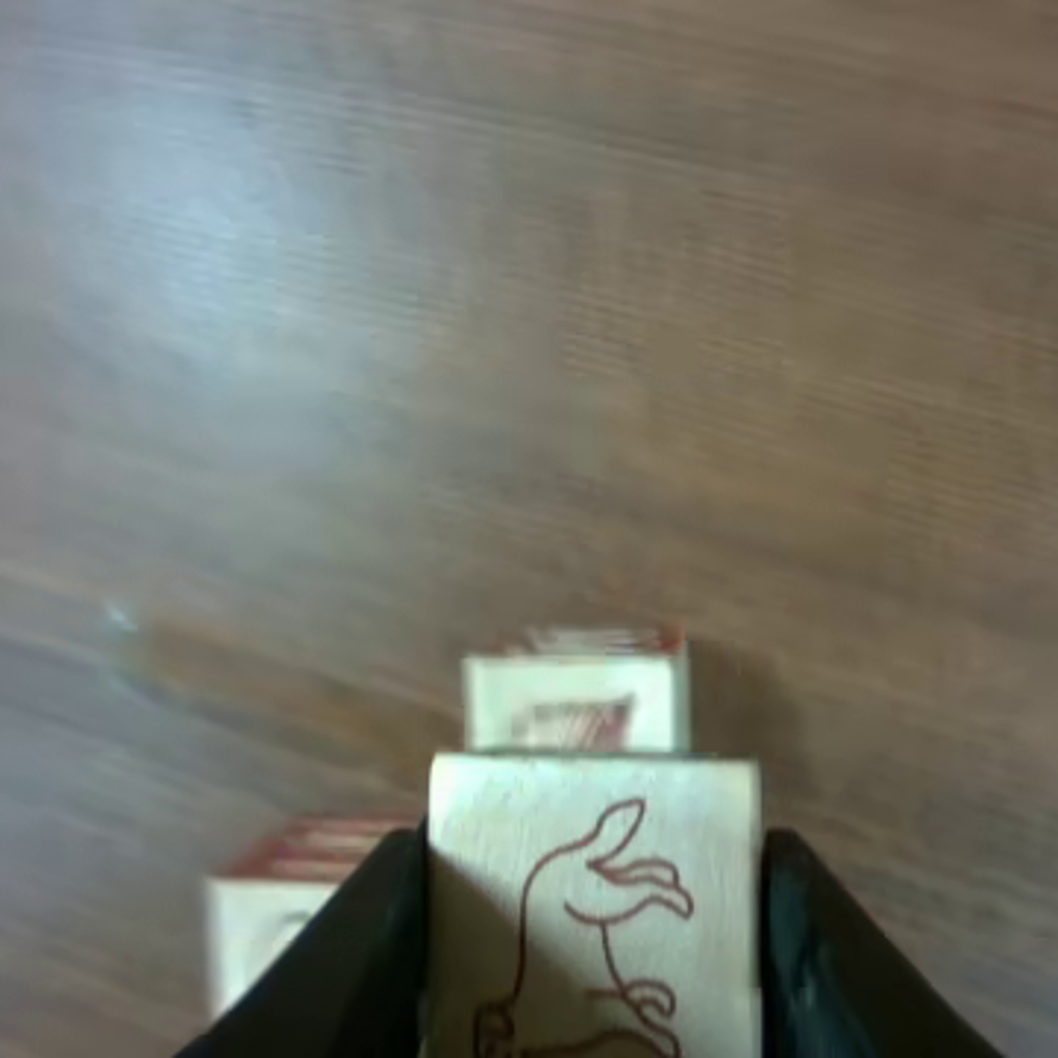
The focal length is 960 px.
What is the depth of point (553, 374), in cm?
16.4
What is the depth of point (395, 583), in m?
0.169
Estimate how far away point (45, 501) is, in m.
0.180
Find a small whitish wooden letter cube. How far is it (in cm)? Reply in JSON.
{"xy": [595, 850], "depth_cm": 8.3}
